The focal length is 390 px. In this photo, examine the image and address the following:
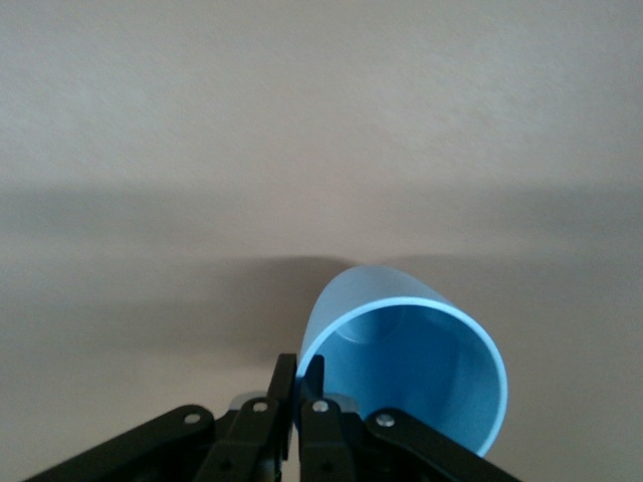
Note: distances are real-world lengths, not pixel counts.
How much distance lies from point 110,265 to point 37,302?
0.057 m

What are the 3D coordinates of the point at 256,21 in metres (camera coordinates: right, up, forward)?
(-0.039, 0.129, 0.222)

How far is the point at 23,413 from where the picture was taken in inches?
10.90

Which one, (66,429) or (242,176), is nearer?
(242,176)

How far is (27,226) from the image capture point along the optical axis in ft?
0.805

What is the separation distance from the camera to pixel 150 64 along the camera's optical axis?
22.6 centimetres

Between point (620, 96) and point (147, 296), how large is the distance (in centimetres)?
32.7

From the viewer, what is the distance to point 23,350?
0.266m

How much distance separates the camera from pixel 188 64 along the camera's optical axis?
0.227 metres

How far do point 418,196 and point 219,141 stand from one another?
12.9 centimetres

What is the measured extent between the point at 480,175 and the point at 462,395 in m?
0.145

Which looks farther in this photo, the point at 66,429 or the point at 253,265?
the point at 66,429

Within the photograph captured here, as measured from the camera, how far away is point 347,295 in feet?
0.521

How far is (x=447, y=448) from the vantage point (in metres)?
0.100

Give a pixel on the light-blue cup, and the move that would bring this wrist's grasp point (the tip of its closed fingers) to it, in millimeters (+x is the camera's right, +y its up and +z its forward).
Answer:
(412, 373), offset (55, -3, 35)

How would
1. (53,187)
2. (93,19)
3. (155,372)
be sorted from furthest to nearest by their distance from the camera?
(155,372) > (53,187) > (93,19)

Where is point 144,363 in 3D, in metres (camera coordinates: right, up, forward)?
(-0.126, -0.082, 0.271)

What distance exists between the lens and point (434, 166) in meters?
0.245
